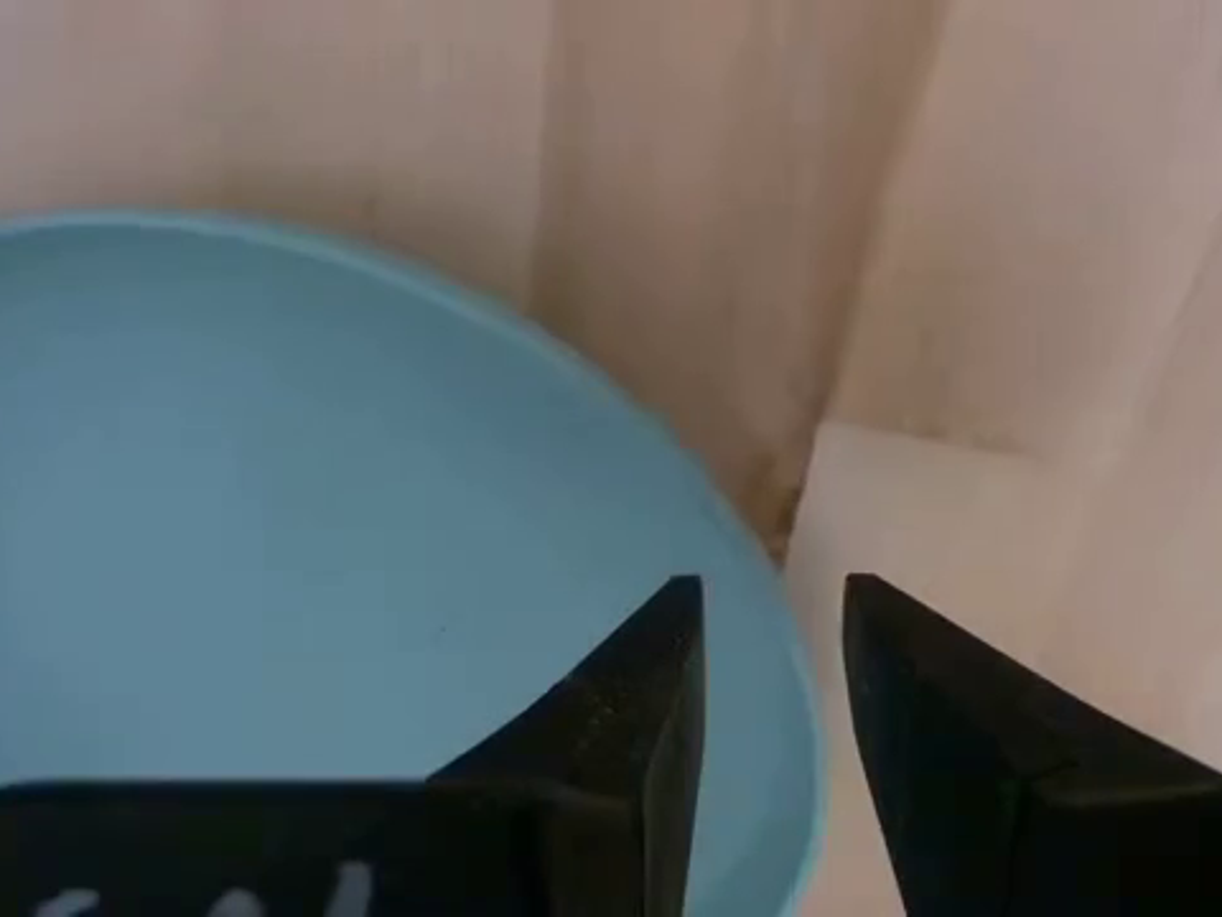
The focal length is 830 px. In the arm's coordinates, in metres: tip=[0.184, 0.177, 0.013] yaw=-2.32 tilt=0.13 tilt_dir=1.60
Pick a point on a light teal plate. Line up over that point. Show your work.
Light teal plate: at (281, 561)
Spot straight below the gripper: (787, 510)
Error right in the image ≈ -0.083 m
Error up in the image ≈ -0.010 m
Image right, in the arm's axes = (cos(yaw), sin(yaw)) = (cos(-2.32), sin(-2.32)) = (-0.681, -0.732)
Image up, in the arm's axes = (-sin(yaw), cos(yaw)) = (0.732, -0.681)
Move = error right · image right + error up · image up = -0.083 · (-0.681, -0.732) + (-0.010) · (0.732, -0.681) = (0.049, 0.068) m
New position = tip + move = (0.184, 0.177) + (0.049, 0.068) = (0.233, 0.245) m
Distance to move = √(0.049² + 0.068²) = 0.084 m
Lined up before moving (within 0.02 m)? 0.084 ≥ 0.02, so no
